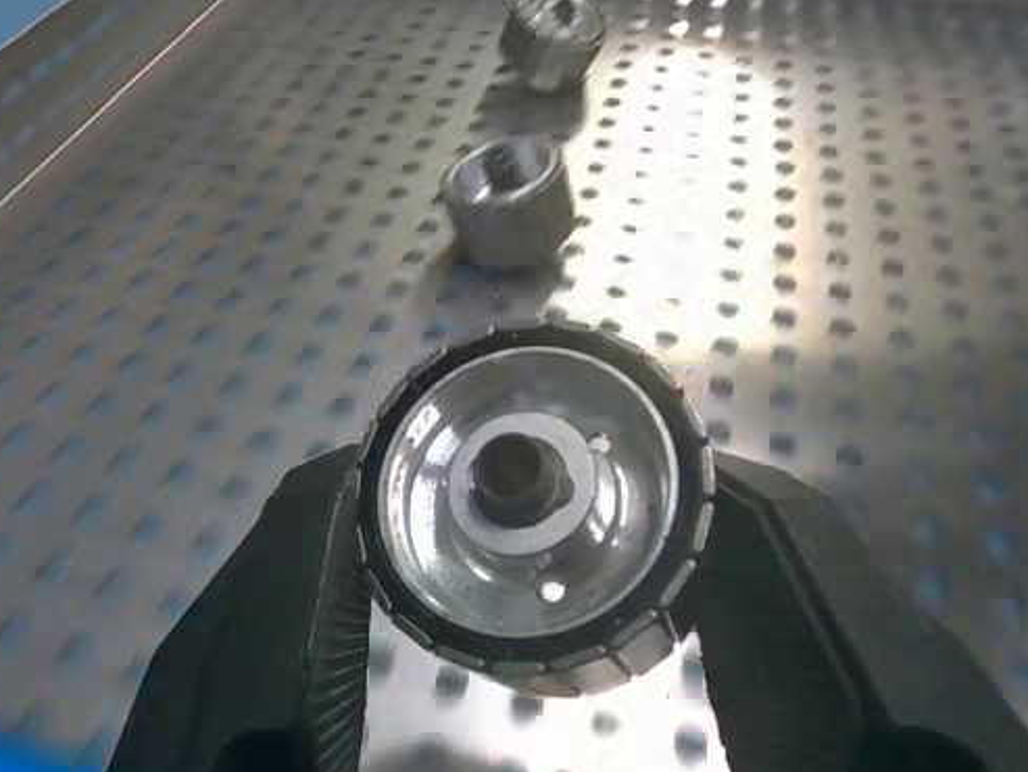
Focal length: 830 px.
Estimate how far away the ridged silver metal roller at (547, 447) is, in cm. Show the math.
True span: about 4.0 cm
Edges: (480, 671), (585, 326)
Apparent span = sqrt((585 - 480)^2 + (671 - 326)^2) = 361 px
Distance = focal length * true span / apparent span = 830 * 4.0 / 361 = 9.2 cm
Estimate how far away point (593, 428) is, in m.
0.097
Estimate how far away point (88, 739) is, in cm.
15.6
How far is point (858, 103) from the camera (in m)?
0.296
